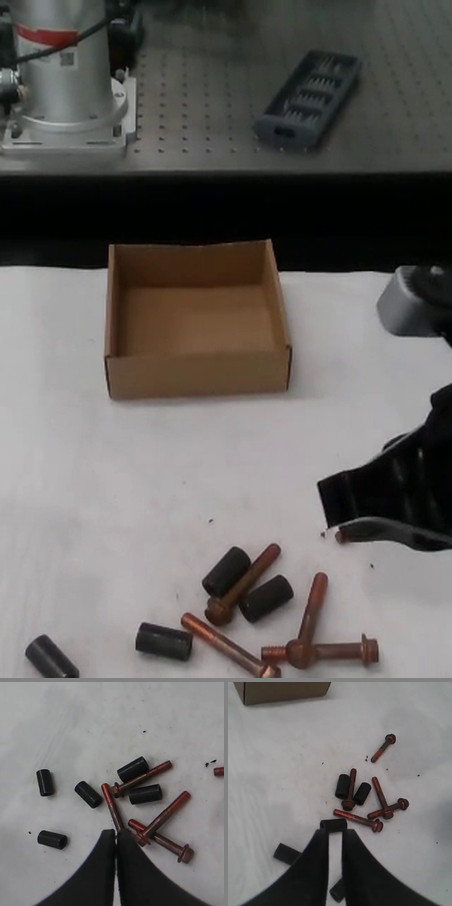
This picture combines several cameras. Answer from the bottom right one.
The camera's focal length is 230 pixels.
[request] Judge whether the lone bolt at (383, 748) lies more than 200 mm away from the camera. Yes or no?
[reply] yes
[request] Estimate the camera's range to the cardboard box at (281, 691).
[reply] 352 mm, roughly.
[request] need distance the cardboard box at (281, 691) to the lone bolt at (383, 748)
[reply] Around 191 mm, point to point.
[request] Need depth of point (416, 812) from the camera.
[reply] Approximately 381 mm.
